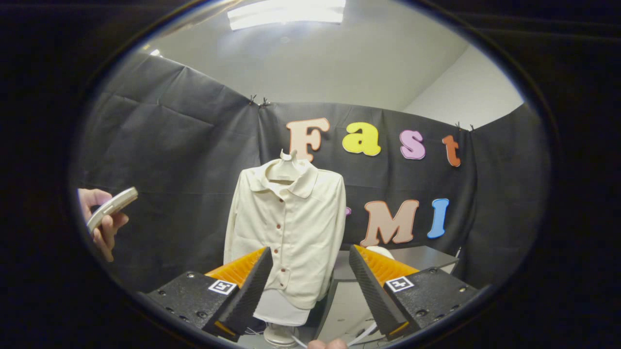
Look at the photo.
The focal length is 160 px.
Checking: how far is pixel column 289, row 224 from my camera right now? 492 millimeters
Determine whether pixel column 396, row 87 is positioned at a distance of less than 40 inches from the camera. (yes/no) No
